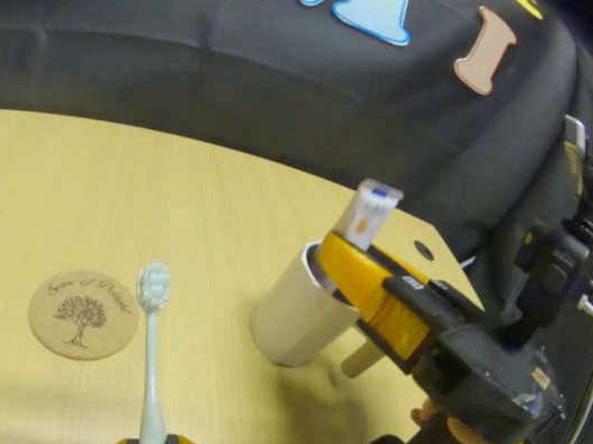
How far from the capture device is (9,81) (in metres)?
0.555

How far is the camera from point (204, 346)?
305 millimetres

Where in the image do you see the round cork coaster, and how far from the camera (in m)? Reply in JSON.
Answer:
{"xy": [83, 315], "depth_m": 0.263}

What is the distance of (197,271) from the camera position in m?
0.385

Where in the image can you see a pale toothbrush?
[152,359]

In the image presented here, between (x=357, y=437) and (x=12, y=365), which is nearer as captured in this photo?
(x=12, y=365)

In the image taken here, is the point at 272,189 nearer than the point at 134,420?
No

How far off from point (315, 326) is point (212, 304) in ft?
0.383

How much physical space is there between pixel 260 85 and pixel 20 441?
0.820 meters

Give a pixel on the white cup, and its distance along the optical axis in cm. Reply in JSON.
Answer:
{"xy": [291, 315], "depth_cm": 31.1}

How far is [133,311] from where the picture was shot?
0.295 meters

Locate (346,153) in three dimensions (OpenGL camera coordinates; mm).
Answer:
(138, 202, -927)

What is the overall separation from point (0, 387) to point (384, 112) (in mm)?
956

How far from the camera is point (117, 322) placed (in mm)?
276

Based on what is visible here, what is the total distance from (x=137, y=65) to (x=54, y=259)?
1.851 ft

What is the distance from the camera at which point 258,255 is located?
0.472m

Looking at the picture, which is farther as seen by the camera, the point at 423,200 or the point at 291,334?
the point at 423,200

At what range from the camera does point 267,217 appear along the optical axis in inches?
22.67

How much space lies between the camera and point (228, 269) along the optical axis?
0.417 metres

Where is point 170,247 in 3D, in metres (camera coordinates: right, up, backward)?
(-0.145, -0.033, -0.396)
